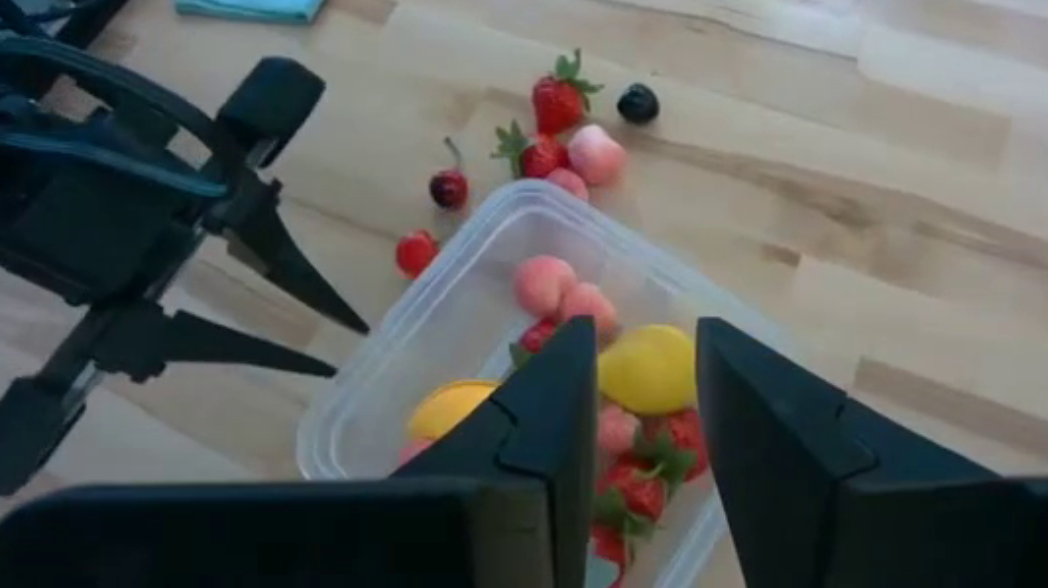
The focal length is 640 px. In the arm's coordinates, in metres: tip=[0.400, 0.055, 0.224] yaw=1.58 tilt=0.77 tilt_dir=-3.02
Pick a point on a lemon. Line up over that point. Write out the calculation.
Lemon: pixel (649, 356)
Where the gripper would land: (675, 450)
Offset right in the image ≈ -0.010 m
Offset up in the image ≈ 0.042 m
Image right, in the arm's axes = (cos(yaw), sin(yaw)) = (cos(1.58), sin(1.58)) = (-0.009, 1.000)
Image up, in the arm's axes = (-sin(yaw), cos(yaw)) = (-1.000, -0.009)
Move = offset right * image right + offset up * image up = -0.010 * (-0.009, 1.000) + 0.042 * (-1.000, -0.009) = (-0.042, -0.010) m
Target = tip + move = (0.400, 0.055) + (-0.042, -0.010) = (0.358, 0.045) m
Distance to move = sqrt((-0.042)^2 + (-0.010)^2) = 0.043 m
Lined up before moving (within 0.02 m)? 0.043 >= 0.02, so no
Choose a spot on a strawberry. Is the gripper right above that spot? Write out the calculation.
Strawberry: pixel (561, 91)
Where the gripper would land: (675, 450)
Offset right in the image ≈ -0.058 m
Offset up in the image ≈ 0.207 m
Image right, in the arm's axes = (cos(yaw), sin(yaw)) = (cos(1.58), sin(1.58)) = (-0.009, 1.000)
Image up, in the arm's axes = (-sin(yaw), cos(yaw)) = (-1.000, -0.009)
Move = offset right * image right + offset up * image up = -0.058 * (-0.009, 1.000) + 0.207 * (-1.000, -0.009) = (-0.206, -0.060) m
Target = tip + move = (0.400, 0.055) + (-0.206, -0.060) = (0.194, -0.005) m
Distance to move = sqrt((-0.206)^2 + (-0.060)^2) = 0.215 m
Lined up (within 0.02 m)? 0.215 >= 0.02, so no
